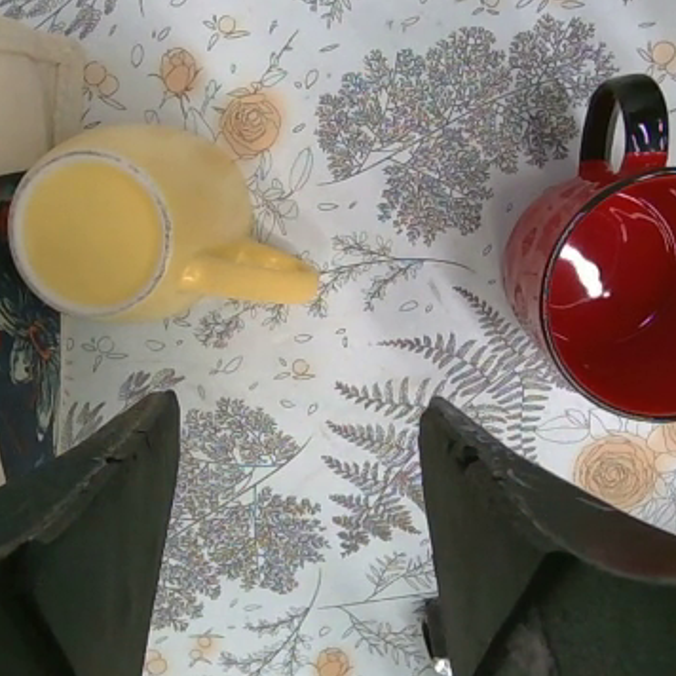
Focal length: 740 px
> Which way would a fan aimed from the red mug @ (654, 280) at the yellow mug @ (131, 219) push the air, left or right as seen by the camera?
Left.
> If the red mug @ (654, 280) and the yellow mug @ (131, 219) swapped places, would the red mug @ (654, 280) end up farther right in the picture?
No.
